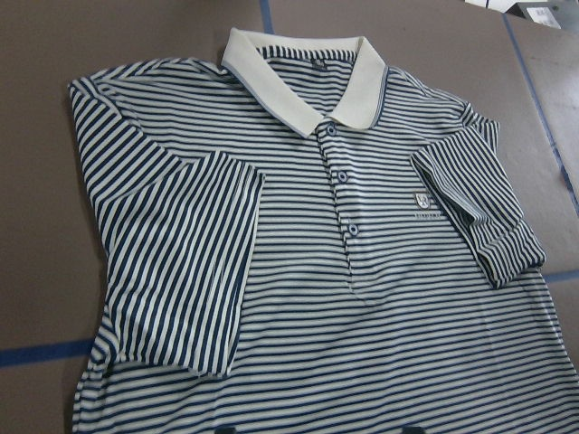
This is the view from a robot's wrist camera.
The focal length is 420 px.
Tell me the distance from the viewpoint to the surface at (160, 398). (in cm)
26.8
Does the surface at (328, 103) fall at a range of less than 25 cm from the camera?
nope
How far from the camera would you say the surface at (365, 259) is? (in cm)
37.0
Find the distance between the surface at (296, 127) and the camera. (in cm)
37.4
Along the viewing direction, how far away is the surface at (328, 102)? (in cm)
41.4
